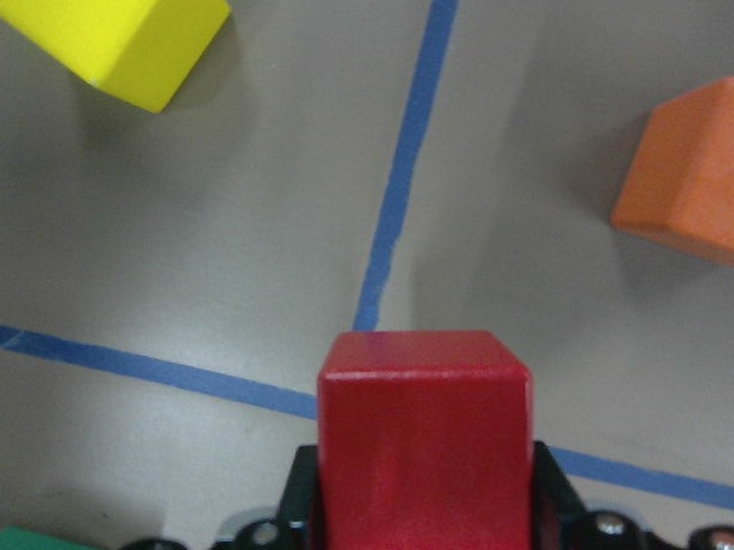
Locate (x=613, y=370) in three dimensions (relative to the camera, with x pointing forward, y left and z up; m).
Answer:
(0.223, -0.098, -0.038)

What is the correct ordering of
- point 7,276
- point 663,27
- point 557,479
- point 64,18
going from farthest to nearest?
point 7,276 > point 663,27 > point 64,18 > point 557,479

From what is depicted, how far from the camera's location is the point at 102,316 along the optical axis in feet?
0.755

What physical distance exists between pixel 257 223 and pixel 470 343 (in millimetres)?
105

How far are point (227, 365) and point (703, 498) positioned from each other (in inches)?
7.93

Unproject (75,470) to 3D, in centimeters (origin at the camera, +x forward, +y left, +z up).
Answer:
(23.8, 12.1, -8.2)

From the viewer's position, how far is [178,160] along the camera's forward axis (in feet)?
0.726

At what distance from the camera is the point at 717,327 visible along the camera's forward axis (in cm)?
22.0

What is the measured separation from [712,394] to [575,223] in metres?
0.089

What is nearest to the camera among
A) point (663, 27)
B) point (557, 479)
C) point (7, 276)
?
point (557, 479)

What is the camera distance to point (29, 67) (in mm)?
220

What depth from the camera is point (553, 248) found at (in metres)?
0.219

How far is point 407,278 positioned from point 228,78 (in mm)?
103

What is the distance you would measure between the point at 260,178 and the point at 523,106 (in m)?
0.105

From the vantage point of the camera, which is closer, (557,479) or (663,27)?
(557,479)

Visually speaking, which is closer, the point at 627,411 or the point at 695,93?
the point at 695,93

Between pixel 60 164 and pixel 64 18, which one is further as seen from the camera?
pixel 60 164

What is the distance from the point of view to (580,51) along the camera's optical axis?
0.690ft

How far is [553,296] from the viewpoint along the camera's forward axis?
22.1 centimetres

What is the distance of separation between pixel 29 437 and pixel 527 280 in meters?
0.214

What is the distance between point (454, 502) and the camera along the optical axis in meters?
0.131

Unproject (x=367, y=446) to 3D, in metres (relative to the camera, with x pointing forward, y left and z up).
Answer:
(0.131, 0.000, -0.040)

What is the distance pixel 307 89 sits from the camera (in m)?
0.216
